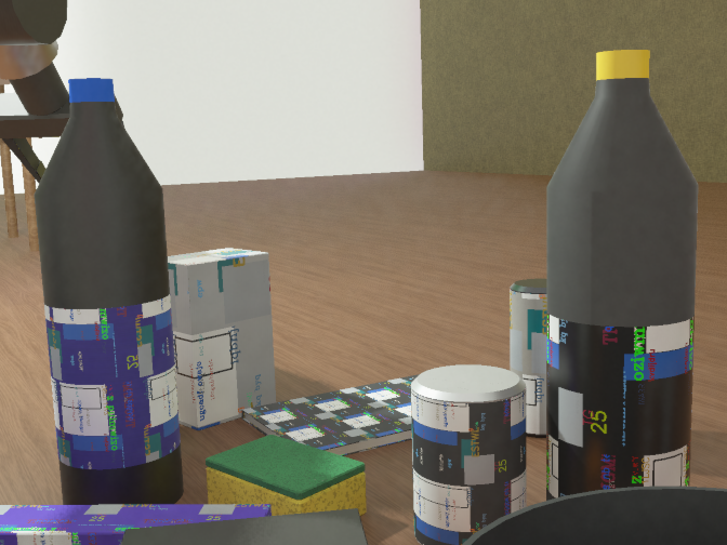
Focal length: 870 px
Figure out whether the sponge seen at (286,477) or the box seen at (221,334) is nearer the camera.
the sponge
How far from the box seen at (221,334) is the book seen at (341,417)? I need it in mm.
about 137 mm
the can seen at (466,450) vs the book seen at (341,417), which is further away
the book
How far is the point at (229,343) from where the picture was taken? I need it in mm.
about 822 mm
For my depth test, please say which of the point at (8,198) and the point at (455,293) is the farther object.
the point at (8,198)
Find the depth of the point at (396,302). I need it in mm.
about 1382 mm
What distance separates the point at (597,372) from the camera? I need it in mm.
about 500 mm
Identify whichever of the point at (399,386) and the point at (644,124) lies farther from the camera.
the point at (399,386)
